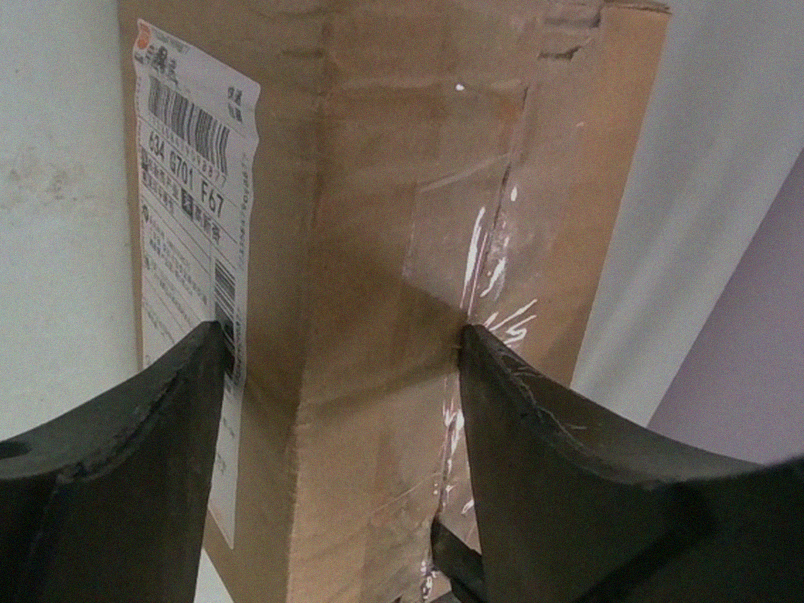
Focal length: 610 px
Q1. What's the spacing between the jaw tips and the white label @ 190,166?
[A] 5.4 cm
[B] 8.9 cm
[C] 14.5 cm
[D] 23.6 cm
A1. A

